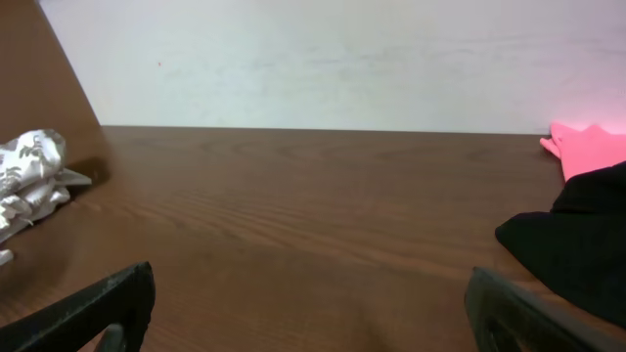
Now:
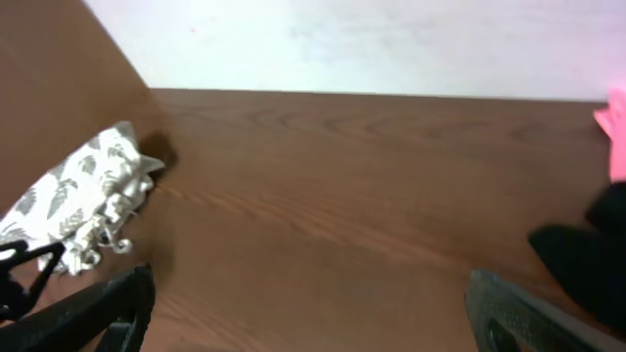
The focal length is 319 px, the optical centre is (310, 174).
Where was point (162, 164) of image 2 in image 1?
[88, 180]
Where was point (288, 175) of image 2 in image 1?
[231, 190]
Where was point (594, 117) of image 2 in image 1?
[540, 143]
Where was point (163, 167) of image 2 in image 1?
[89, 184]
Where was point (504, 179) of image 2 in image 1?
[462, 189]
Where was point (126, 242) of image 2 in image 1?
[5, 253]
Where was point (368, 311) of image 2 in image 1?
[308, 319]
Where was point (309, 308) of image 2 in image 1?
[230, 319]
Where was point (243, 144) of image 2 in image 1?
[187, 165]
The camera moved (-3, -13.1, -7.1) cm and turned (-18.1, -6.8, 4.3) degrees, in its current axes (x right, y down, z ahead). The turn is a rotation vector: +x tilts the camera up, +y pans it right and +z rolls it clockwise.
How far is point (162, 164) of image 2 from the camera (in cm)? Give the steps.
In image 1: (88, 180)
Lens distortion: small
With the camera's turn undone = (88, 180) rotated by (18.1, 6.8, -4.3) degrees = (131, 95)
Disparity in y = 95 − 164 = -69 px
Pixels from centre = 95 − 174 = -79 px
Depth = (focal length × move down − pixels from centre × move ahead) ÷ disparity = (319 × (-13.1) − (-79) × (-7.1)) ÷ (-69) = (-4178.9 − 560.9) ÷ (-69) = -4739.8 ÷ (-69) = 68.7 cm
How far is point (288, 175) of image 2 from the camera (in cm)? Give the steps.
In image 1: (231, 190)
Lens distortion: small
With the camera's turn undone = (231, 190) rotated by (18.1, 6.8, -4.3) degrees = (266, 93)
Disparity in y = 93 − 175 = -82 px
Pixels from centre = 93 − 174 = -81 px
Depth = (focal length × move down − pixels from centre × move ahead) ÷ disparity = (319 × (-13.1) − (-81) × (-7.1)) ÷ (-82) = (-4178.9 − 575.1) ÷ (-82) = -4754 ÷ (-82) = 58.0 cm
